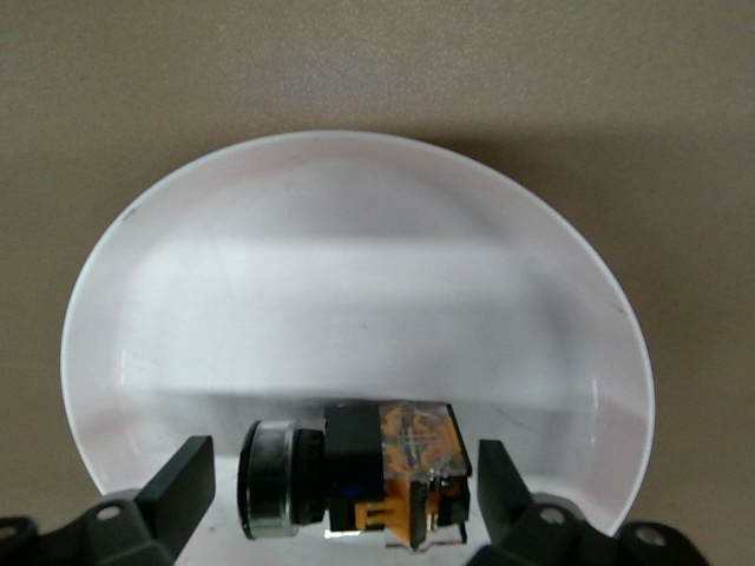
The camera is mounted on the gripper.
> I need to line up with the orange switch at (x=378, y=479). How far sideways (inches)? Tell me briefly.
Taken left-right from the claw, the orange switch at (x=378, y=479) is located 0.4 inches right.
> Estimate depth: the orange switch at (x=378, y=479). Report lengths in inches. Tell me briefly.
From the lens, the orange switch at (x=378, y=479) is about 5.1 inches away.
